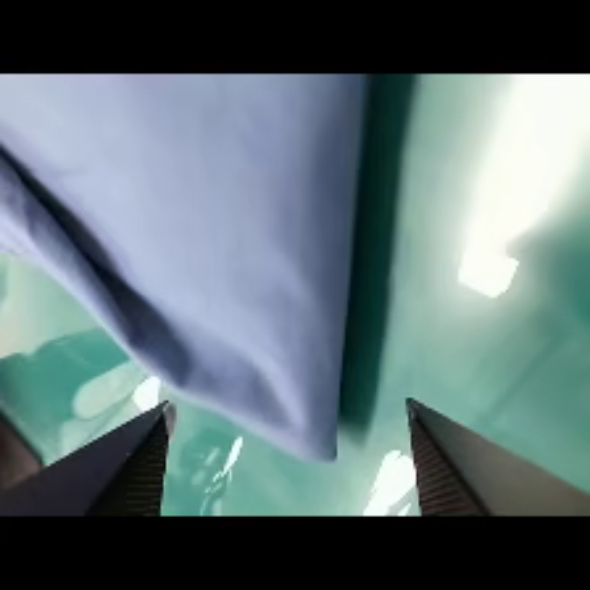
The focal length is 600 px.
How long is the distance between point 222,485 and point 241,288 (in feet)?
0.496

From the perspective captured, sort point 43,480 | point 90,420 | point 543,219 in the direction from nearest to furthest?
point 43,480 → point 543,219 → point 90,420

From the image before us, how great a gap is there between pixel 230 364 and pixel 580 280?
15.6cm

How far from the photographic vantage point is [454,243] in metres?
0.206

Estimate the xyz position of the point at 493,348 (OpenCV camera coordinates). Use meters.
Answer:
(0.082, 0.007, 0.207)

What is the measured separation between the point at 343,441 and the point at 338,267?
88 mm

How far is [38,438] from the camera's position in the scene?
0.549 meters

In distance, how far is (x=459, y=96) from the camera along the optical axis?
18.7 cm

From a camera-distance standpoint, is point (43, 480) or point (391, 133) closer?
point (43, 480)

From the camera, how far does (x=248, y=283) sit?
0.252 m

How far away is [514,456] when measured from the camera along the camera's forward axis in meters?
0.129

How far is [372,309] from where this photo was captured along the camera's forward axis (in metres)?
0.239

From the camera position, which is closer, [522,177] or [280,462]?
[522,177]

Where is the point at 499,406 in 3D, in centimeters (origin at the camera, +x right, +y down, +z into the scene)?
(8.6, 2.8, 21.3)

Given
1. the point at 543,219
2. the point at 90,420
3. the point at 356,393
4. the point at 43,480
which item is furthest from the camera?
the point at 90,420

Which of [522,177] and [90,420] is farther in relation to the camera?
[90,420]

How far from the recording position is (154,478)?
6.07 inches

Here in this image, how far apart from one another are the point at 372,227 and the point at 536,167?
0.201ft

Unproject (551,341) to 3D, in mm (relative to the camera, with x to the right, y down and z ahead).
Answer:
(94, 4, 193)

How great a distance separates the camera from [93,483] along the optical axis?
0.390 ft

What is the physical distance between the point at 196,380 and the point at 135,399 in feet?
0.343

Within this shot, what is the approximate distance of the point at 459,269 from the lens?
20.8 cm

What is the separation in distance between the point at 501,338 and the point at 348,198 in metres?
0.072
